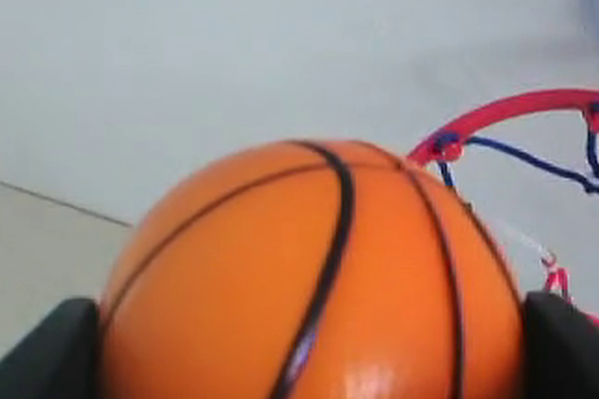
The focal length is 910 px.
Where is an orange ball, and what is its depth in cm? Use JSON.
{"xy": [308, 386], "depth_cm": 9.0}
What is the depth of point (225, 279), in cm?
9.6
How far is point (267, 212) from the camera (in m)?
0.10
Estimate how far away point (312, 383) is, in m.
0.09
